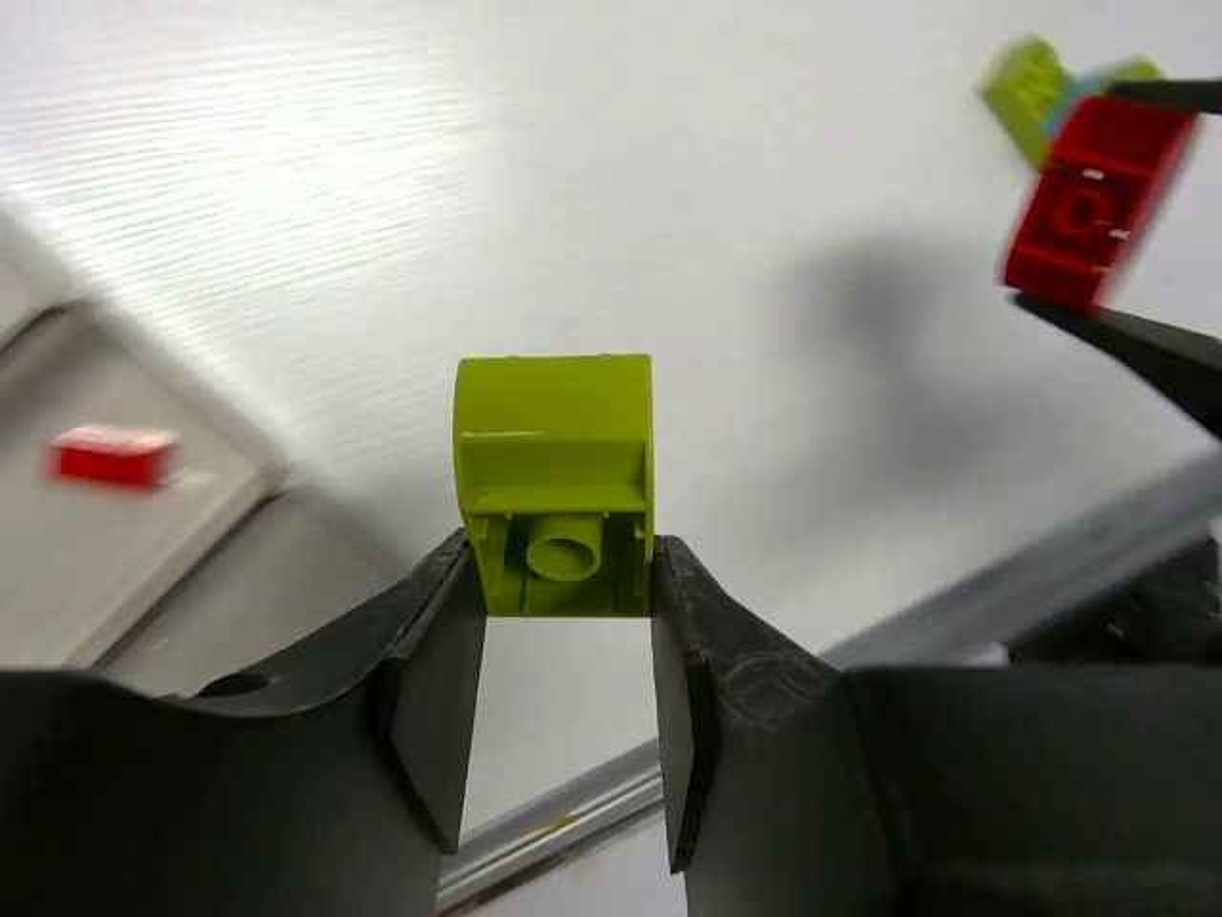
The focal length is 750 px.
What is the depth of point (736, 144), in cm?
34.7
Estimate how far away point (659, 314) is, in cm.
34.5
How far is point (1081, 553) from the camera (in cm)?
48.2
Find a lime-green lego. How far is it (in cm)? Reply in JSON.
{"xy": [554, 488], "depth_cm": 12.3}
